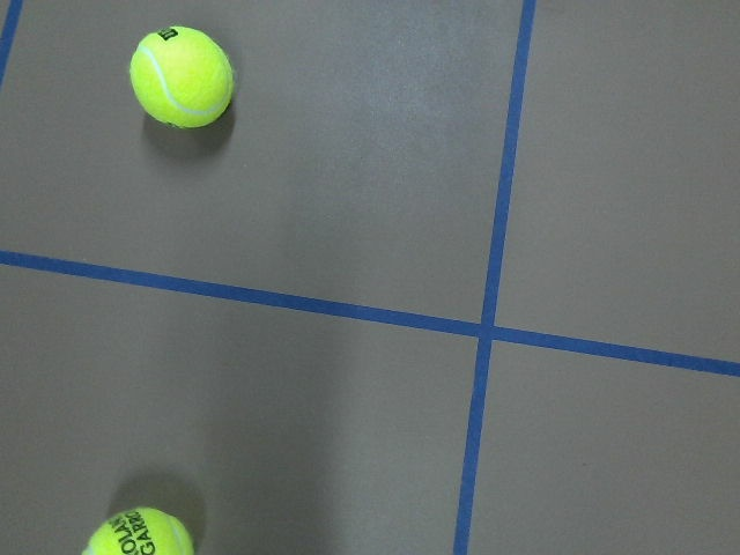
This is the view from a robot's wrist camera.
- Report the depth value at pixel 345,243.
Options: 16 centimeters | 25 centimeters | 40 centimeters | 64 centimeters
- 40 centimeters
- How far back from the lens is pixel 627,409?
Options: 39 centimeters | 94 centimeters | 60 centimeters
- 39 centimeters
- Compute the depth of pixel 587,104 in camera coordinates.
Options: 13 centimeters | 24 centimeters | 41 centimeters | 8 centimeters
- 41 centimeters
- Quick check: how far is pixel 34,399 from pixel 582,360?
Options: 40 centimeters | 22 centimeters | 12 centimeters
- 40 centimeters
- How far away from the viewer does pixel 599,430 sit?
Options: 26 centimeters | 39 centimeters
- 39 centimeters
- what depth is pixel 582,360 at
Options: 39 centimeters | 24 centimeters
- 39 centimeters
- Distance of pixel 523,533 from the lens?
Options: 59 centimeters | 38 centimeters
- 38 centimeters
